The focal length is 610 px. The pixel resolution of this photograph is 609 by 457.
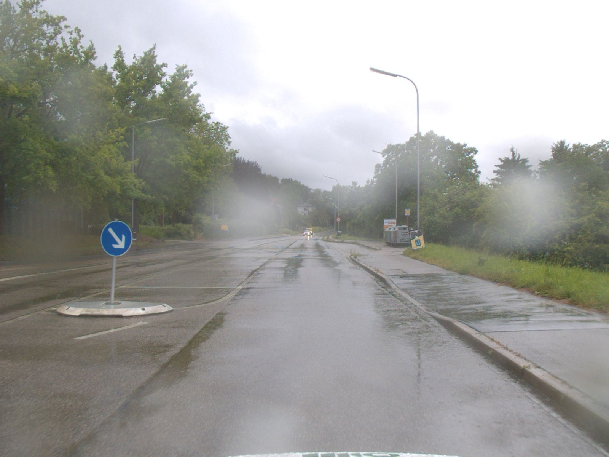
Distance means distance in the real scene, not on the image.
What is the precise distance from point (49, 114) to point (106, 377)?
33904mm

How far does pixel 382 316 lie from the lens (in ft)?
33.3

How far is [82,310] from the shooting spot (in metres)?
10.3

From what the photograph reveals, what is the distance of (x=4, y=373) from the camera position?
6.30 m

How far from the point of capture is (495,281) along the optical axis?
47.6 ft

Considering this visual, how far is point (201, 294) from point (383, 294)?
15.2ft

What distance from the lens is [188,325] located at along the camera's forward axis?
10803mm

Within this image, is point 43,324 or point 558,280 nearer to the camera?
point 43,324

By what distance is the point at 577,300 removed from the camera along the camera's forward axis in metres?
10.7

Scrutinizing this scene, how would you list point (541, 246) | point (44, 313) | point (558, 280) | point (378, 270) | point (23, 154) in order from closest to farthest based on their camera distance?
point (44, 313) → point (558, 280) → point (378, 270) → point (23, 154) → point (541, 246)

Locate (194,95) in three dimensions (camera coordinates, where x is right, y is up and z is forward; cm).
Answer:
(-922, 1065, 5164)

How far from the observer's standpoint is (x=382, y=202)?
7215 cm

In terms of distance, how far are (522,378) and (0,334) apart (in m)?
6.86

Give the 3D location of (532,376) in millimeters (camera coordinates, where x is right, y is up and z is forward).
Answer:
(2354, -1456, 6309)

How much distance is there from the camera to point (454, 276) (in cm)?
1649

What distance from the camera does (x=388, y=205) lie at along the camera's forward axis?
72672 millimetres

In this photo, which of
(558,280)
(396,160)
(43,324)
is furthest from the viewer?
(396,160)

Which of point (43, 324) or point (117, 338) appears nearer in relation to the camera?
point (117, 338)

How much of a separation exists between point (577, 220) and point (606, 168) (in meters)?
43.3

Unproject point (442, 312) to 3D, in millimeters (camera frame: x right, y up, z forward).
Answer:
(2371, -1379, 10488)

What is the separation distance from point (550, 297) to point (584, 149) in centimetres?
5999

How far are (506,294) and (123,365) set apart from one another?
8152 millimetres

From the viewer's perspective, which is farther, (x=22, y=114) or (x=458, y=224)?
(x=458, y=224)
